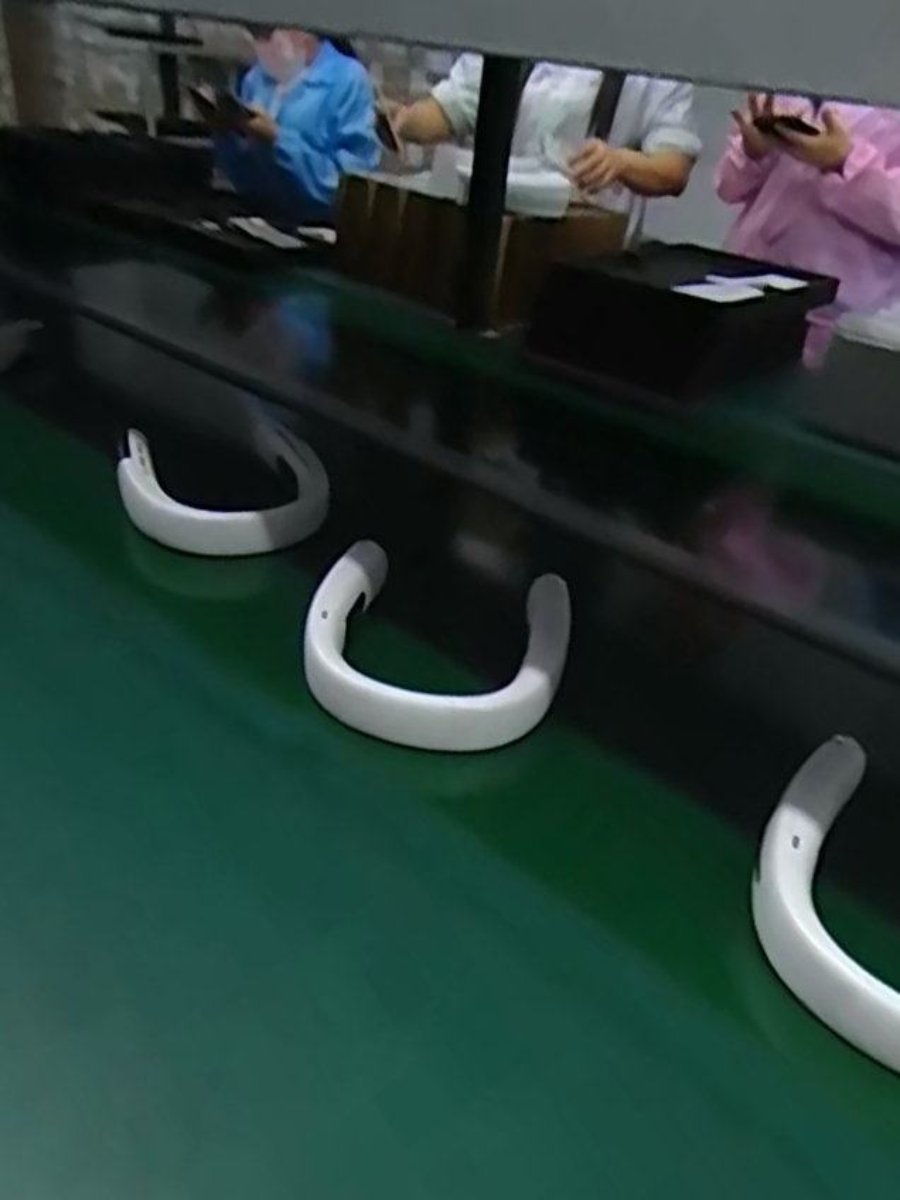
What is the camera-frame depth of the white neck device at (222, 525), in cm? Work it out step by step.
Edge pixels: (121, 498), (329, 482)
Real size across the line of sight ≈ 19.5 cm
Size in pixels = √((329 - 121)² + (498 - 482)²) = 209 px
Focal length ≈ 880 px
Depth = focal length · real size / size in pixels = 880 · 19.5 / 209 = 82.1 cm
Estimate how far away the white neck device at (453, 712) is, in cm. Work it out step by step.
Edge pixels: (302, 643), (570, 643)
Real size across the line of sight ≈ 20.2 cm
Size in pixels = 570 - 302 = 268 px
Depth = focal length · real size / size in pixels = 880 · 20.2 / 268 = 66.3 cm
